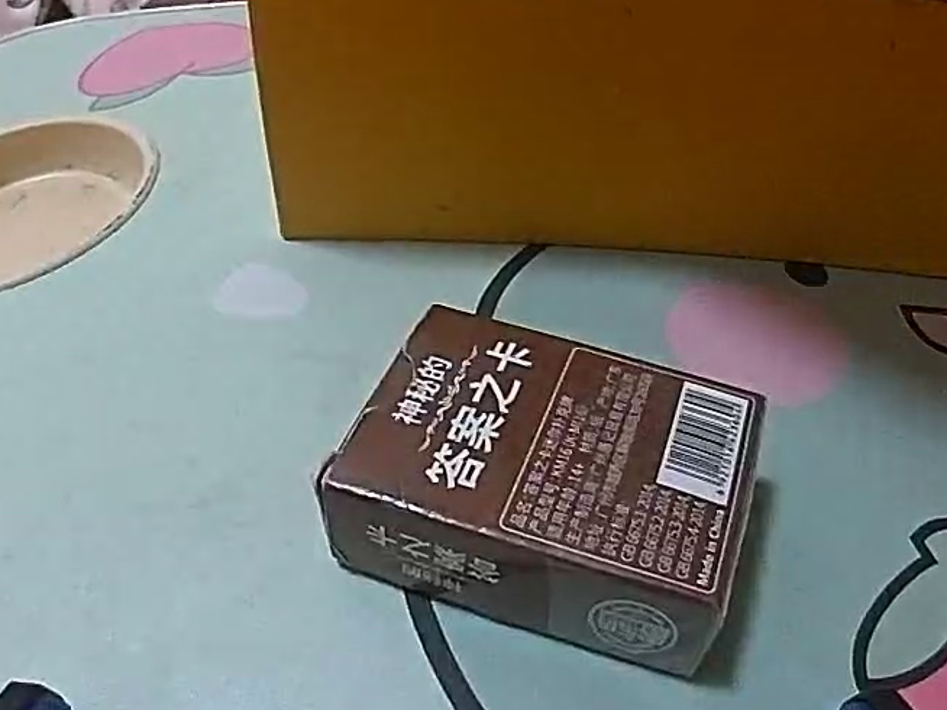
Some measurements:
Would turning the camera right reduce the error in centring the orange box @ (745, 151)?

yes

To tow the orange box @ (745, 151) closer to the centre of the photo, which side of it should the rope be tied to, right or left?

left

